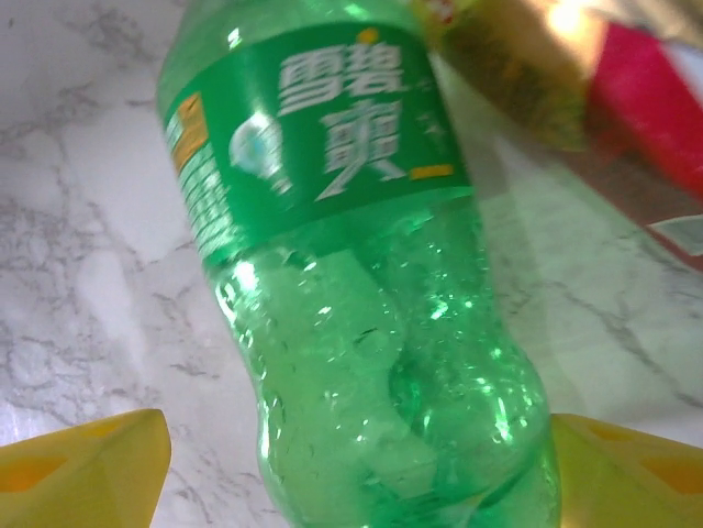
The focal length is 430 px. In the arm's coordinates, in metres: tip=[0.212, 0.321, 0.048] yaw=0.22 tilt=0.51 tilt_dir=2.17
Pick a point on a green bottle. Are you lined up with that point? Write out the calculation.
Green bottle: pixel (403, 411)
Where the gripper would land: (353, 434)
Gap right in the image ~ 0.012 m
Gap up in the image ~ 0.011 m
Image right, in the arm's axes = (cos(yaw), sin(yaw)) = (cos(0.22), sin(0.22)) = (0.976, 0.218)
Image up, in the arm's axes = (-sin(yaw), cos(yaw)) = (-0.218, 0.976)
Move = gap right * image right + gap up * image up = 0.012 * (0.976, 0.218) + 0.011 * (-0.218, 0.976) = (0.009, 0.013) m
New position = tip + move = (0.212, 0.321) + (0.009, 0.013) = (0.221, 0.334) m
Distance to move = sqrt(0.009**2 + 0.013**2) = 0.016 m
Lined up (within 0.02 m)? 0.016 < 0.02, so yes
